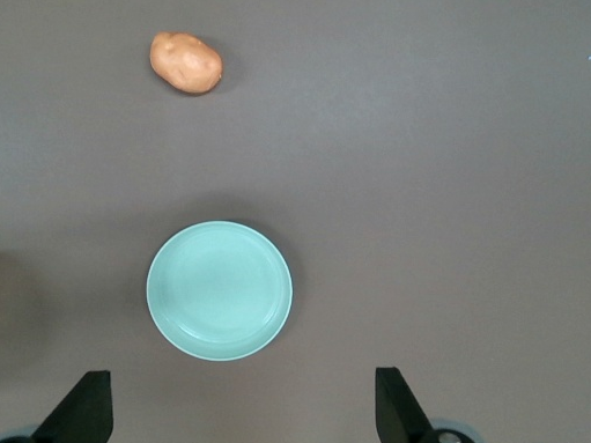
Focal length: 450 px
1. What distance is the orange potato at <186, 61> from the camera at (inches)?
Maybe 20.9 in.
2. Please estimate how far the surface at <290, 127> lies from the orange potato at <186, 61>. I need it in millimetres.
160 mm or so.
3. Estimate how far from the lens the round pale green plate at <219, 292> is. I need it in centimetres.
62.7 cm.
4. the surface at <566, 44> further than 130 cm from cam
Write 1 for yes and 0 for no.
0
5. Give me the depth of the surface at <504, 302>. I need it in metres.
I'd say 0.668 m.
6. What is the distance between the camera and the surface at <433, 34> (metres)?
Approximately 0.596 m.
